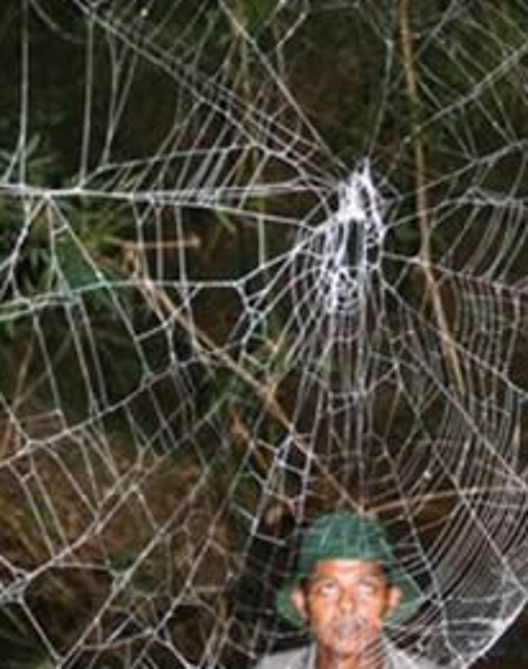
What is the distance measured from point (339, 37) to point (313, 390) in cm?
69

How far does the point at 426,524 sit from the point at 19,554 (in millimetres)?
975

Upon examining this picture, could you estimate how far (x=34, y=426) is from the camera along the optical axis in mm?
3533

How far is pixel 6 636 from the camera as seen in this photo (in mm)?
3412

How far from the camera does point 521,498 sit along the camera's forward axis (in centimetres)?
258

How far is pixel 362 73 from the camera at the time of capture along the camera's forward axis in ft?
9.25

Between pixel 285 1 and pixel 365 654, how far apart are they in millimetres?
1011

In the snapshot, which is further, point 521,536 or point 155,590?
point 155,590

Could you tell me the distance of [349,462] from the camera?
3.12m

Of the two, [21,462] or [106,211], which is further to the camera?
[21,462]

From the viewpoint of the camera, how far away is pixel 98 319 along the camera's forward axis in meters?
3.47

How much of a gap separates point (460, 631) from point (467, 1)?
87cm

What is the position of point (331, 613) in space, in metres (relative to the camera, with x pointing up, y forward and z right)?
(-0.32, 1.76, 0.08)

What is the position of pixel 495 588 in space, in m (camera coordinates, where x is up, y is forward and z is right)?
(-0.31, 1.89, 0.28)

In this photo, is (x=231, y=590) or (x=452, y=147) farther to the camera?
(x=231, y=590)

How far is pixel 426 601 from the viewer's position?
201 cm

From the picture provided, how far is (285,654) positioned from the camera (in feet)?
6.21

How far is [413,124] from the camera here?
2297 mm

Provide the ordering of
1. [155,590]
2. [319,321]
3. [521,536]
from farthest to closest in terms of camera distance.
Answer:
1. [155,590]
2. [319,321]
3. [521,536]

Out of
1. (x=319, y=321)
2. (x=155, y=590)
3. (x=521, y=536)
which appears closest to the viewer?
(x=521, y=536)

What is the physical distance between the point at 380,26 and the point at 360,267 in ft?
1.12

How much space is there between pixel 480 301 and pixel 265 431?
518 millimetres

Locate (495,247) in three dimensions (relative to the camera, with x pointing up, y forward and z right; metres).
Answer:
(0.19, 3.42, 0.50)
